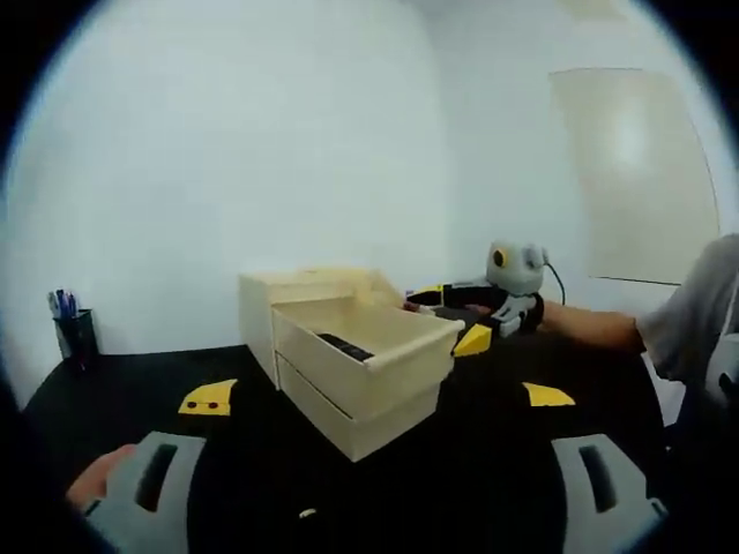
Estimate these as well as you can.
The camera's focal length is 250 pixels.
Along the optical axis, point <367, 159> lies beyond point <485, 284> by 28.6 cm.
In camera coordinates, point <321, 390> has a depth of 20.1 cm.
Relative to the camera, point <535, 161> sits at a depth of 62.6 cm.
